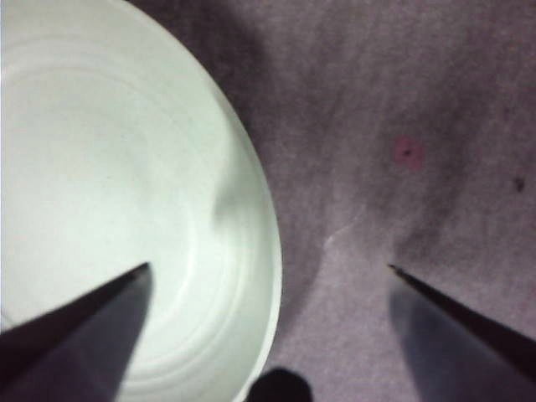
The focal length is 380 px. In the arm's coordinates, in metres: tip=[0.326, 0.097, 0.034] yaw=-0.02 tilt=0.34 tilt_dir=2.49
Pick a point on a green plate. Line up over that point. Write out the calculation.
Green plate: pixel (101, 167)
Spot straight below the gripper: (283, 260)
Error right in the picture ≈ -0.084 m
Error up in the picture ≈ 0.033 m
Picture right, in the arm's axes = (cos(yaw), sin(yaw)) = (cos(-0.02), sin(-0.02)) = (1.000, -0.020)
Picture up, in the arm's axes = (-sin(yaw), cos(yaw)) = (0.020, 1.000)
Move = error right × picture right + error up × picture up = -0.084 × (1.000, -0.020) + 0.033 × (0.020, 1.000) = (-0.083, 0.035) m
Goal = tip + move = (0.326, 0.097) + (-0.083, 0.035) = (0.243, 0.132) m
Length of the move = √((-0.083)² + 0.035²) = 0.090 m
Lined up to begin with (within 0.02 m)? 0.090 ≥ 0.02, so no
